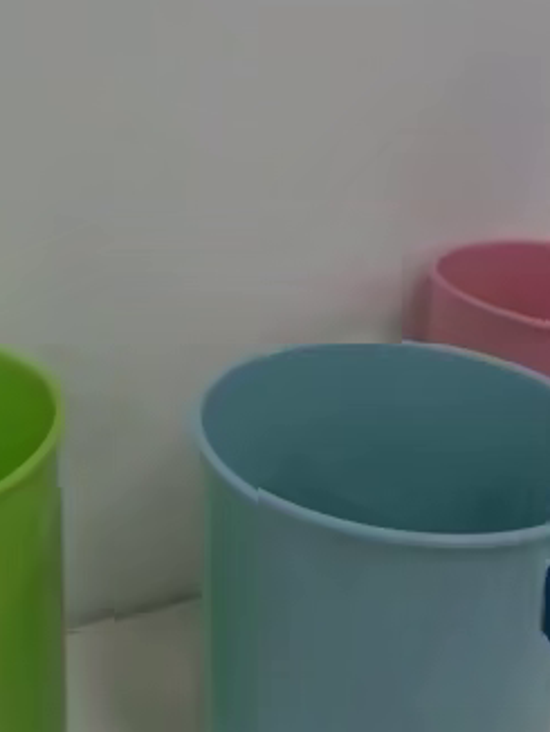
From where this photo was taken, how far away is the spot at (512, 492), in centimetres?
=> 40.1 cm from the camera.
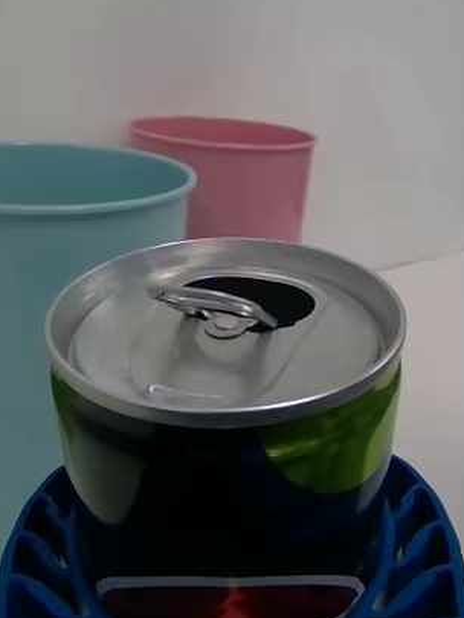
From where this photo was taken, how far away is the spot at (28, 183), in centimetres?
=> 38.7 cm from the camera.
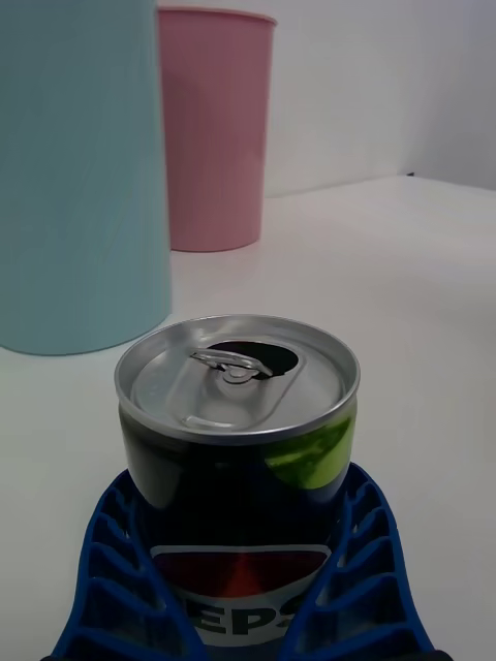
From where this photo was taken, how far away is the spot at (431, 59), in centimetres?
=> 77.9 cm from the camera.
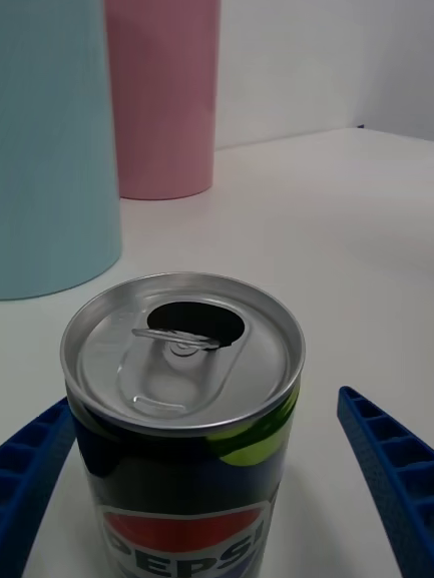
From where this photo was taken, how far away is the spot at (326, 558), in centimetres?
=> 14.0 cm from the camera.
